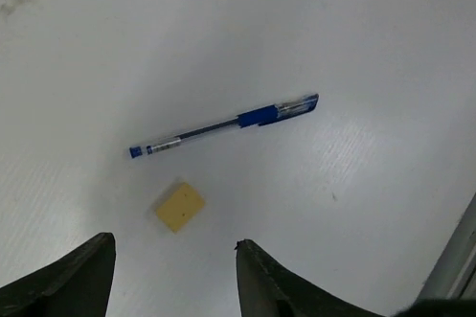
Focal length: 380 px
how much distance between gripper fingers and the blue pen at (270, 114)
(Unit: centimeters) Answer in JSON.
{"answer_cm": 17.0}
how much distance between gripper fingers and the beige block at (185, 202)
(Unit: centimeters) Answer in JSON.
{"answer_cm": 12.2}
